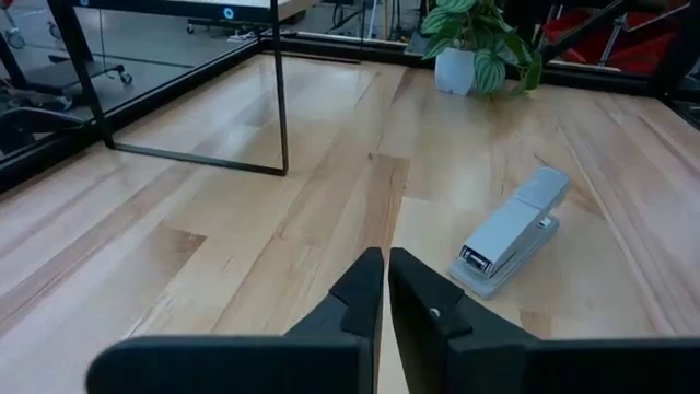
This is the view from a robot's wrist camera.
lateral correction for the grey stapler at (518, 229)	right
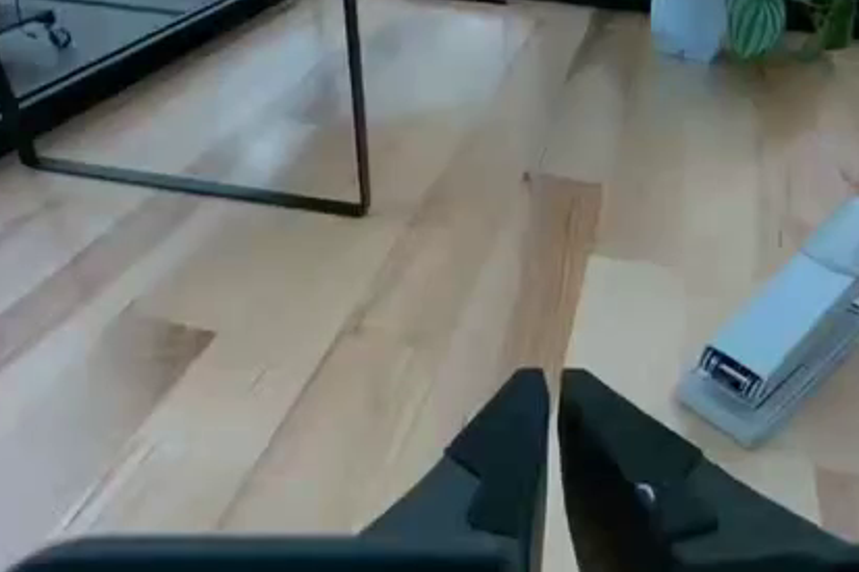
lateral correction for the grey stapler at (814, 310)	right
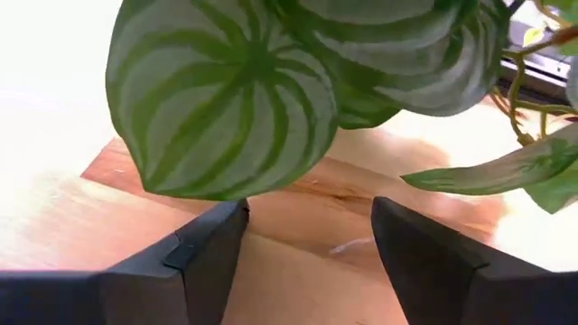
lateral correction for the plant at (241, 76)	left
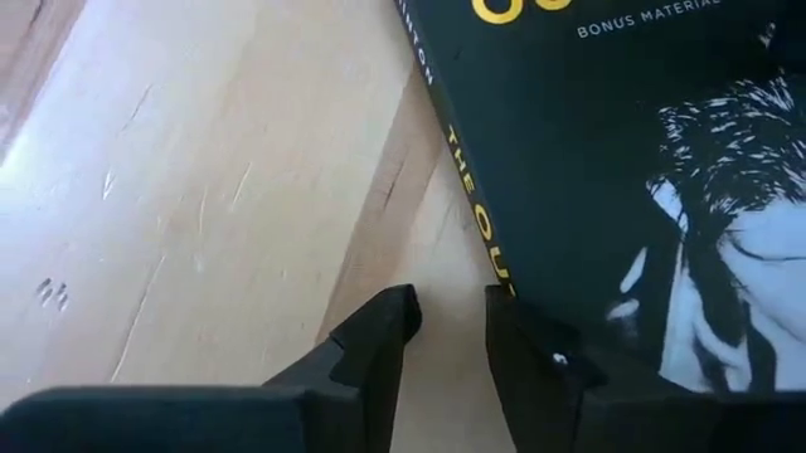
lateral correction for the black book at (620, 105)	right
